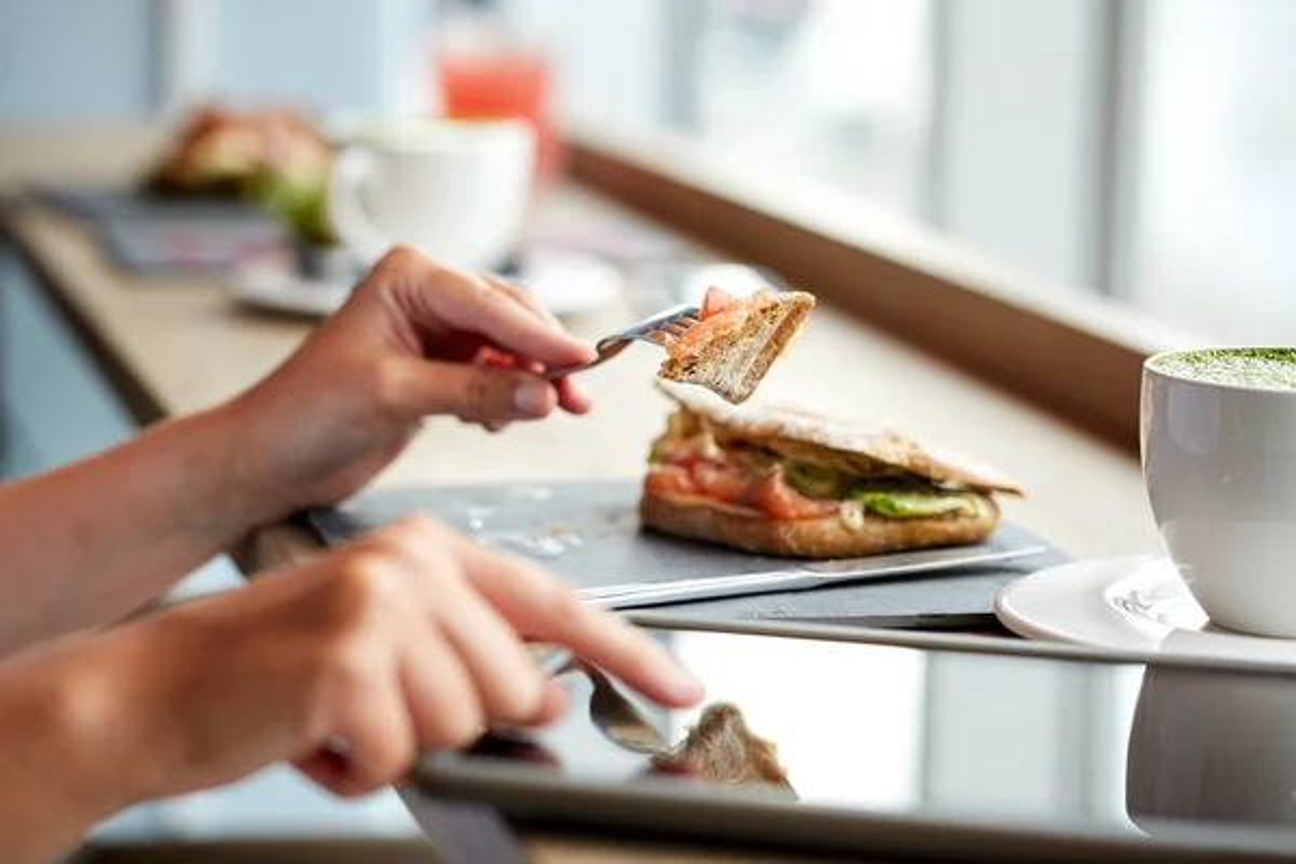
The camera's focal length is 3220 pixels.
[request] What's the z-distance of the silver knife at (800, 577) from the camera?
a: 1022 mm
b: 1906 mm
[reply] a
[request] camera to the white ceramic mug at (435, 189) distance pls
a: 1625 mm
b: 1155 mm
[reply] a
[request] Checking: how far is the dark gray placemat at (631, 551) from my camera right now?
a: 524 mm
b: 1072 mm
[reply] b
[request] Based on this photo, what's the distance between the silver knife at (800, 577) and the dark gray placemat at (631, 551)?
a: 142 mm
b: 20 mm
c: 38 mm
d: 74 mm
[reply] d
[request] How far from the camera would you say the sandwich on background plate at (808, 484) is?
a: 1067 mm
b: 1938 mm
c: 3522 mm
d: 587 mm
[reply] a
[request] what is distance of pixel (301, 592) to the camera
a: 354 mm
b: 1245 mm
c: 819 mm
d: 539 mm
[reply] c
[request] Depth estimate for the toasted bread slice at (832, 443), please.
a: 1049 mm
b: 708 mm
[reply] a
